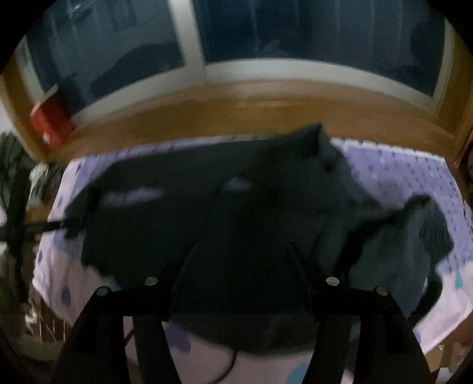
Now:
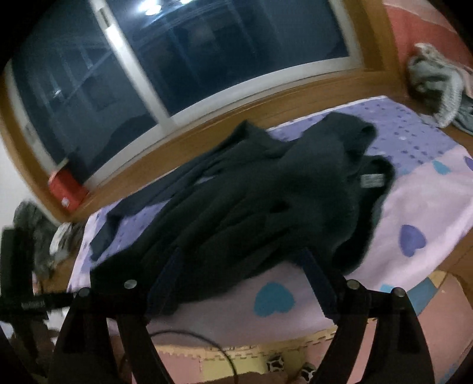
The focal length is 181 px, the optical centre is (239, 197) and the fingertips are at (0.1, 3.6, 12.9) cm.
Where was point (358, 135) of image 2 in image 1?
[439, 250]
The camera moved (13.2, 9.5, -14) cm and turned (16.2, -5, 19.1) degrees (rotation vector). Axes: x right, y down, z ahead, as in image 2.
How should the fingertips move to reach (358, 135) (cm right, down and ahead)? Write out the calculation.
Same point in image 1: (439, 250)
Lens distortion: too large to triangulate
Depth by eye ≈ 20.5 cm
Right of the camera ≈ 16.9 cm
Down from the camera ≈ -8.8 cm
Offset = (right, down, depth) - fingertips = (16.9, -8.8, 20.5) - (0.1, 3.6, 12.9) = (16.8, -12.4, 7.6) cm
Between the fingers? no
